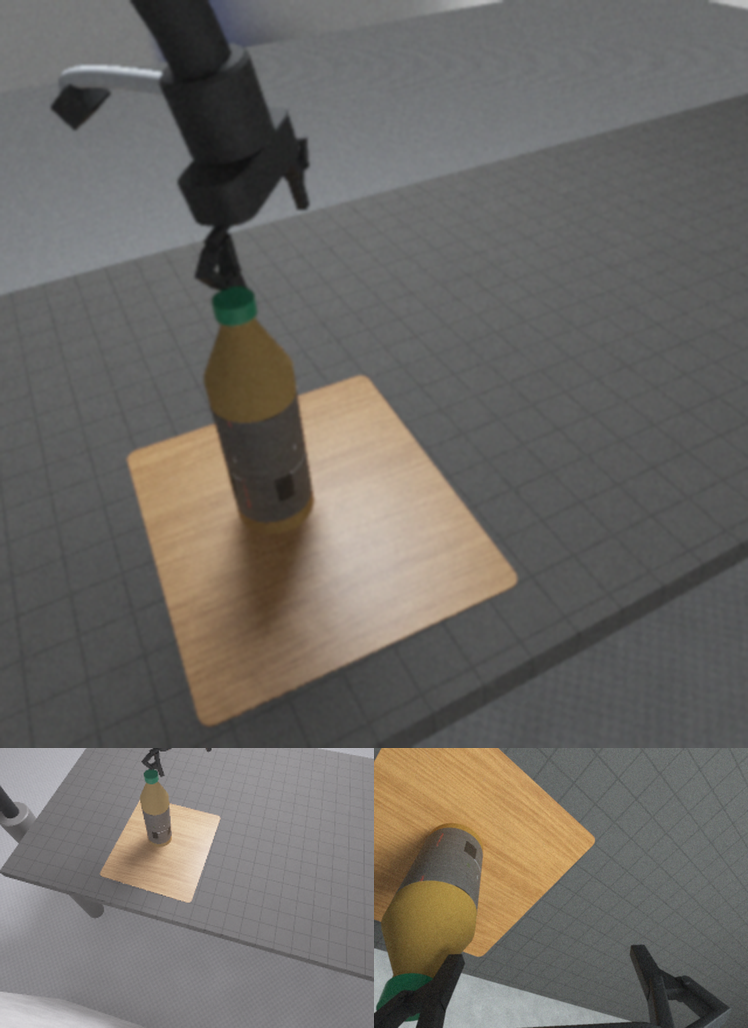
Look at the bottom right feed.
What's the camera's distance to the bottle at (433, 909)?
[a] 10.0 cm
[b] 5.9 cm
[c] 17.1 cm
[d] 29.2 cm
[c] 17.1 cm

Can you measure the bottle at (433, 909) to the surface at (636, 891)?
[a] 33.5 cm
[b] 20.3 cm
[a] 33.5 cm

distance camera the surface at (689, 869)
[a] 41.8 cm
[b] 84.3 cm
[a] 41.8 cm

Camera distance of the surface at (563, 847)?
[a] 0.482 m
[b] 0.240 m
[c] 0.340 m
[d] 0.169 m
[c] 0.340 m

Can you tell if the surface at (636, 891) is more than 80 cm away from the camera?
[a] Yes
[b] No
[b] No

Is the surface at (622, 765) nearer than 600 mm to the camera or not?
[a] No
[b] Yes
[b] Yes

